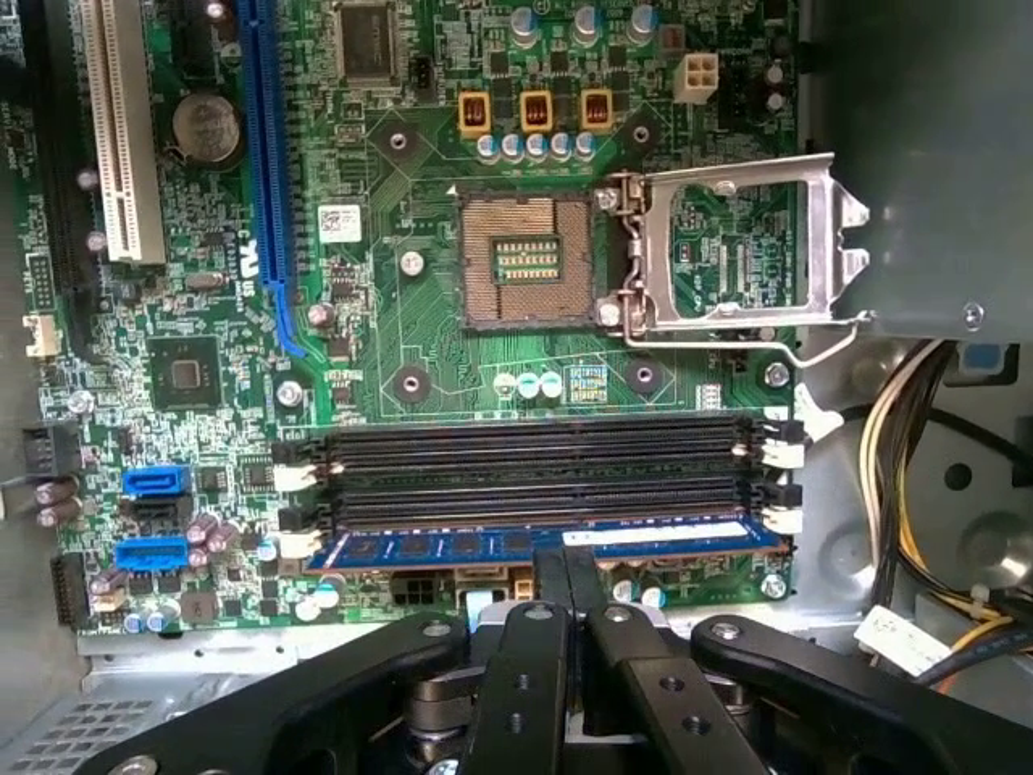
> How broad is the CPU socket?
around 40 mm
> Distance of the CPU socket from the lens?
around 201 mm
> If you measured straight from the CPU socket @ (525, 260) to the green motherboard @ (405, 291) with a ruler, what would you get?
around 39 mm
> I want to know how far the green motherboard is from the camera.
around 202 mm
